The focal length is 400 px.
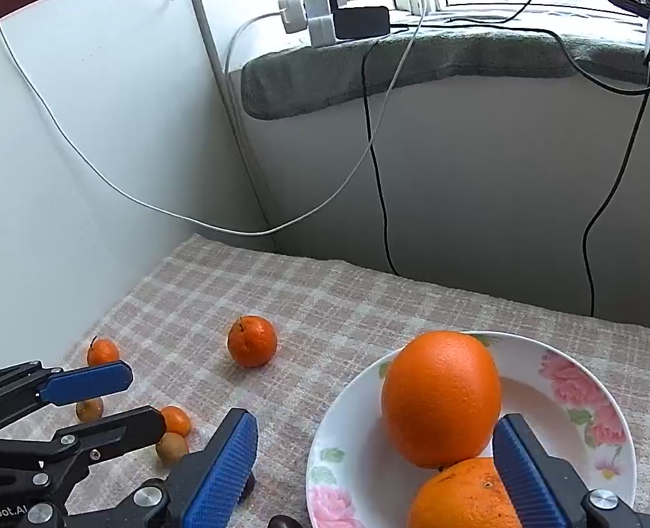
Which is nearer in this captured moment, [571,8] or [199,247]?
[199,247]

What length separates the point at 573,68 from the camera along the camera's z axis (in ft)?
0.87

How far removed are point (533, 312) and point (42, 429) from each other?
0.49 m

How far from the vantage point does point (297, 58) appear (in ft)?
1.46

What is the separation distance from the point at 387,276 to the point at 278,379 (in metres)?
0.14

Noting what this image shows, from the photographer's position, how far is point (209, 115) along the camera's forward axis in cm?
54.3

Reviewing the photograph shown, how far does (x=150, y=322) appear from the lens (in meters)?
0.41

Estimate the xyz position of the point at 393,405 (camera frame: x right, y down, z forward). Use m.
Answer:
(0.034, 0.071, 0.190)

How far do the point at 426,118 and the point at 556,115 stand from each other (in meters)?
0.13

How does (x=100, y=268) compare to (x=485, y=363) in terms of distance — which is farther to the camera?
(x=100, y=268)

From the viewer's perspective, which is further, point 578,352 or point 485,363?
point 578,352

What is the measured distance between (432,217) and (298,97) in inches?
8.72

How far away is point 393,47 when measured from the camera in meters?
0.36

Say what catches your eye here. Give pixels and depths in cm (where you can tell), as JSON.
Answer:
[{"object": "white flowered plate", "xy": [343, 489], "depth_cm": 19.2}, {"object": "mandarin", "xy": [252, 341], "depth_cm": 30.4}, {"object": "white wall", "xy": [12, 164]}]

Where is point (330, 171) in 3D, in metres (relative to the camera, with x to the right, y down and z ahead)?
(0.006, -0.118, 0.501)

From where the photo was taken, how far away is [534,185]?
347 mm

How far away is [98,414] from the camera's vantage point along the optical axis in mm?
307

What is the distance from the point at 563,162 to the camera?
0.32 m
